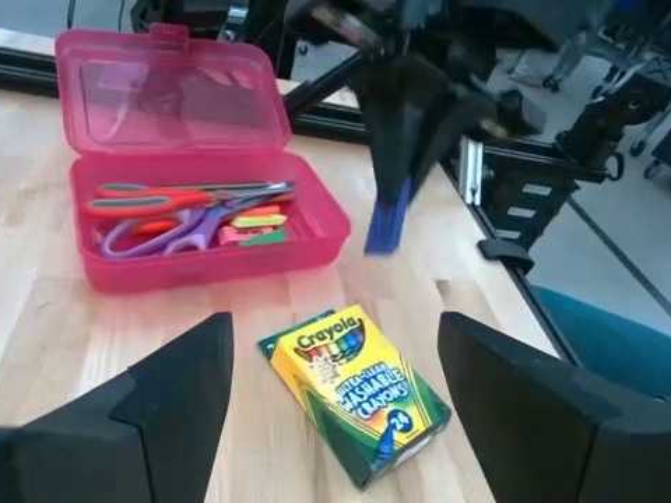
**Question:** In the wrist camera image, does the pink case near x=175, y=119 need to be moved right or left to be at the yellow-green crayon box near x=371, y=404?
**Answer:** right

**Question:** Up or down in the image: which way must the pink case near x=175, y=119 move to reach the yellow-green crayon box near x=371, y=404?
**Answer:** down

**Question:** which direction in depth does the pink case near x=175, y=119 travel to get to the yellow-green crayon box near x=371, y=404: farther from the camera or closer to it?
**Answer:** closer

